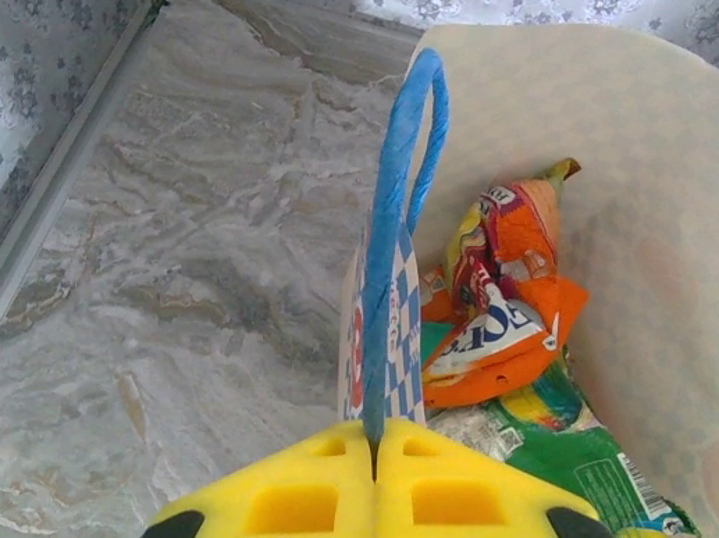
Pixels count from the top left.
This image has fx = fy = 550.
- From where this photo was taken, how far away is the spot at pixel (125, 203), in m?
= 0.466
- Taking 0.1 meters as the threshold, is the spot at pixel (582, 45) beyond it from the camera? Yes or no?
= yes
- I need to know if the spot at pixel (461, 492) is closer than 0.1 meters to the camera. Yes or no?
= yes
- I want to know how far the spot at pixel (245, 7) is from the camera. (in m)
= 0.585
- 0.69 meters — is the spot at pixel (246, 184) closer than that to the camera? Yes or no?
= yes
- Compute the depth of the spot at pixel (283, 426) in camera coordinates. (in m)
= 0.412
- Please give distance of the spot at pixel (246, 184) from the spot at pixel (461, 492). (in m)
= 0.450
